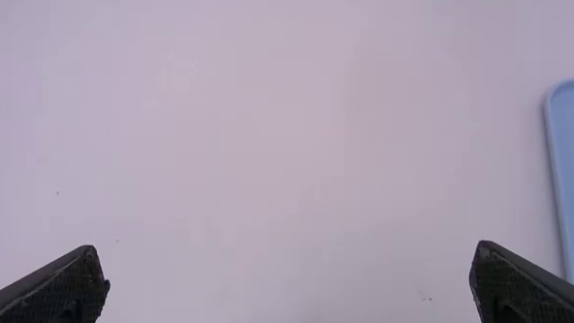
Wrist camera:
the blue tray seen at (568, 108) horizontal side vs hand: right
end effector to the blue tray seen at (568, 108) axial: 9.5 inches
